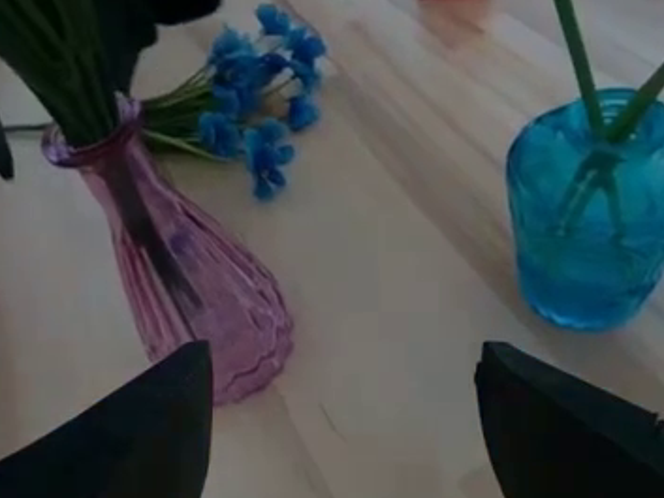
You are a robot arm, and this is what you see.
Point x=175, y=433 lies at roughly 0.079 m from the camera.
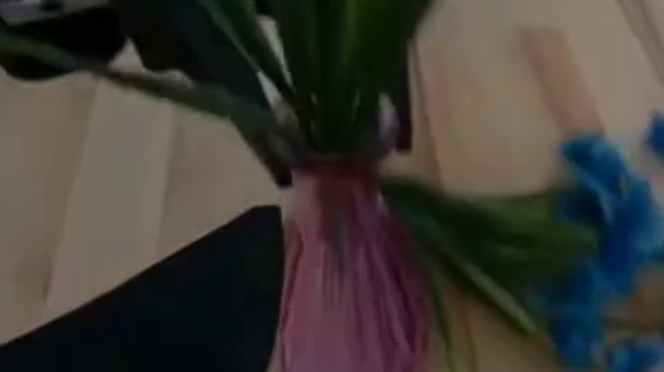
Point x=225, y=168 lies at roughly 0.356 m from the camera.
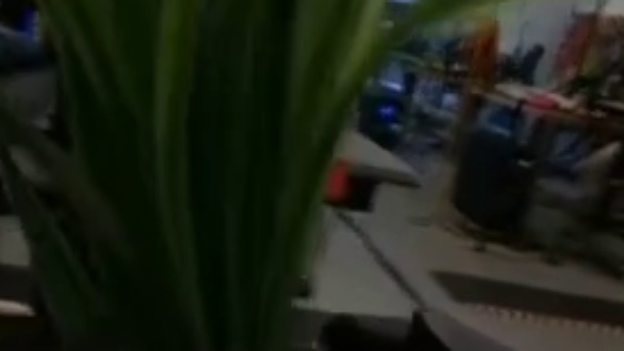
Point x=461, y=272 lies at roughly 3.780 m from the camera.
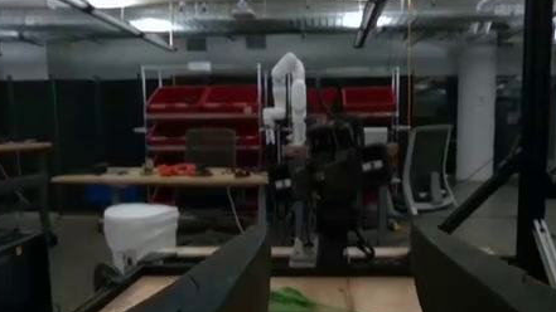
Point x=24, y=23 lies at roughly 4.872 m from the camera.
